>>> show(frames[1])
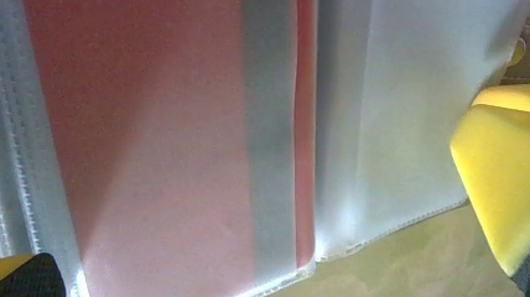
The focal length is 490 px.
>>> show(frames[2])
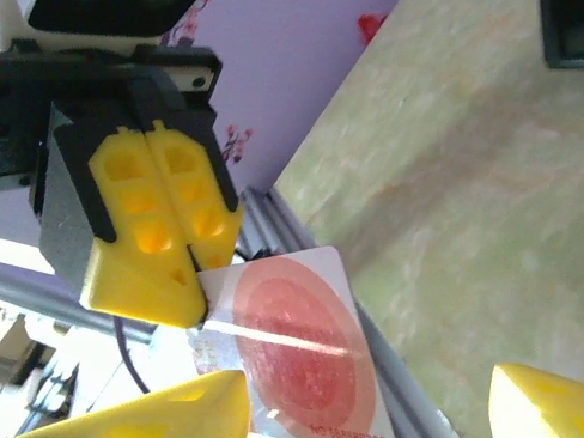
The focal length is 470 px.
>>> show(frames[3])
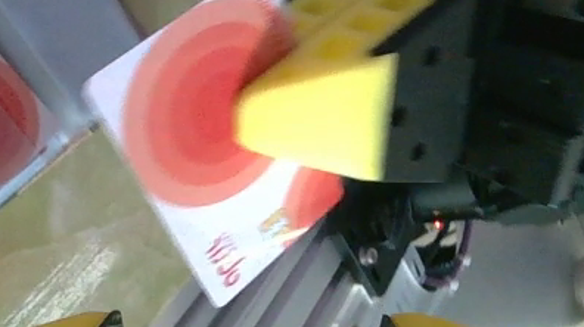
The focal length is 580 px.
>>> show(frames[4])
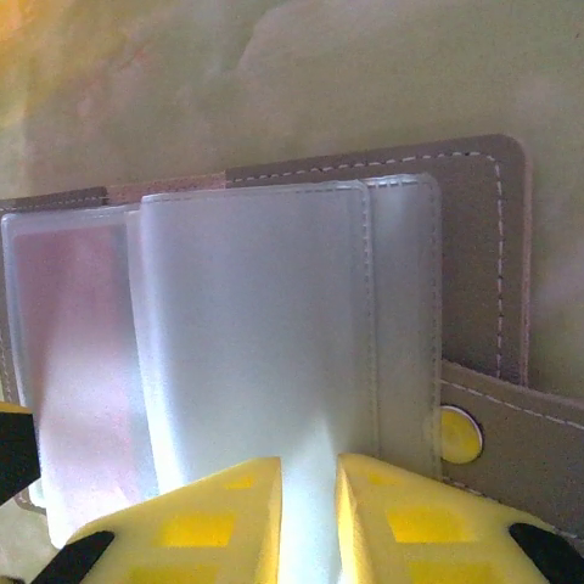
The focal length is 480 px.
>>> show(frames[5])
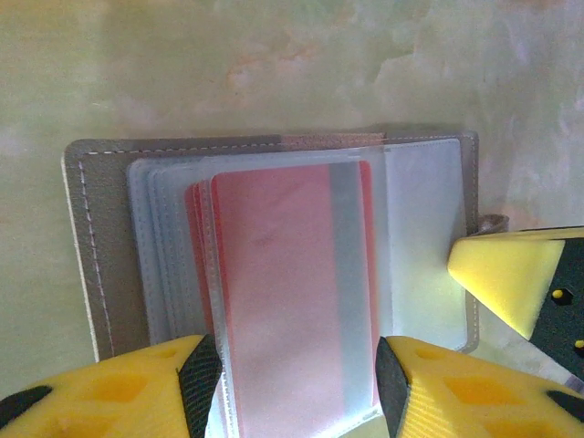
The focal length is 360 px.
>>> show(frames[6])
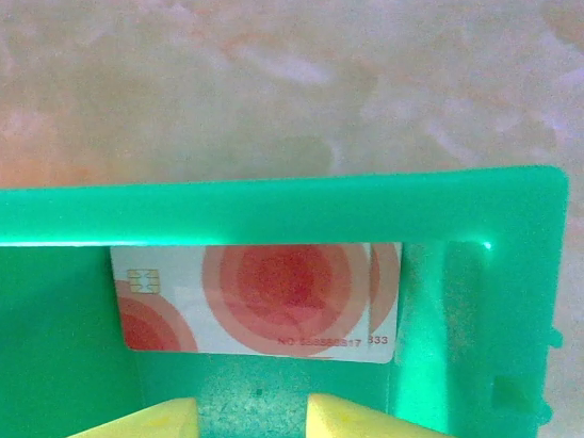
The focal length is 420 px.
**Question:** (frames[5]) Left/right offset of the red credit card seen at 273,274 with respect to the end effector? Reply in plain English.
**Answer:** 7mm left to line up with the red credit card seen at 273,274.

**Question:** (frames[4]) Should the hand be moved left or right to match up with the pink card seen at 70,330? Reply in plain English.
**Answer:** I'm going with left.

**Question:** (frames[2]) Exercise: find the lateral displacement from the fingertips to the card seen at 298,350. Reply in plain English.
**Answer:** I'd say 18mm left.

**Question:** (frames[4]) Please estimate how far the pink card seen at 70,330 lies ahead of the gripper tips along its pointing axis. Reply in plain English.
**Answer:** Looks like 48mm.

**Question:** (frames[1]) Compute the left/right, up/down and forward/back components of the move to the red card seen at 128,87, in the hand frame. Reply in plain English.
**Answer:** 31mm left, 31mm up and 10mm forward, gripper frame.

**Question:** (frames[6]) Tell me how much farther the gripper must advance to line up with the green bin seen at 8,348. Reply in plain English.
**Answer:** 17mm along the approach axis.

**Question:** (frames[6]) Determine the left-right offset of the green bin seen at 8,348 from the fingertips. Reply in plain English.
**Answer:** 63mm left to line up with the green bin seen at 8,348.

